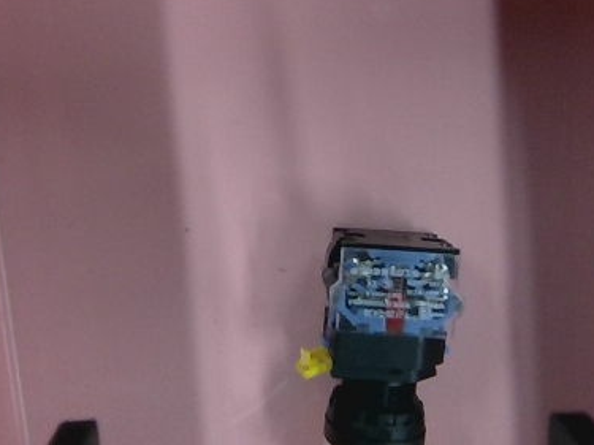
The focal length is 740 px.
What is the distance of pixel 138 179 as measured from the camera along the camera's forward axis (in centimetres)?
22.1

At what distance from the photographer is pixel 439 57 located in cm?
21.8

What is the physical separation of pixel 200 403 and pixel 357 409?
5.5cm

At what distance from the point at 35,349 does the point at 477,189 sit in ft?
0.476

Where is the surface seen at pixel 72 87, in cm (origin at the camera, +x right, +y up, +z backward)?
(-6.7, 4.0, -21.4)

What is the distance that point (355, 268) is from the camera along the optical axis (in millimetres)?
199

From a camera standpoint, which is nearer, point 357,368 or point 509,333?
point 357,368

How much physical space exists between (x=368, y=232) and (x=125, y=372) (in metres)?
0.088

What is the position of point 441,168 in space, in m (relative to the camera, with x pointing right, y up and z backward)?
(0.044, 0.016, -0.225)

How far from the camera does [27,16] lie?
21.0cm

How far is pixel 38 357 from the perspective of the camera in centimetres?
23.0

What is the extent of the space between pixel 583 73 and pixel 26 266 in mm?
178

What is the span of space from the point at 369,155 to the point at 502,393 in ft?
0.286

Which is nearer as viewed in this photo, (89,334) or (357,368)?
(357,368)

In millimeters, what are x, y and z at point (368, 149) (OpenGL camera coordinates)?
(22, 22, -223)

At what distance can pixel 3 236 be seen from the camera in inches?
8.73

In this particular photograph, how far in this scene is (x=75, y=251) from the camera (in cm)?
22.4

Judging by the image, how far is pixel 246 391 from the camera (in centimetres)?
23.6

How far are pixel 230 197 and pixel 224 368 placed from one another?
0.178ft

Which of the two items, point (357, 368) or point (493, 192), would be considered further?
point (493, 192)

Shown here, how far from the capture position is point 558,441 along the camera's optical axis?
0.480 ft
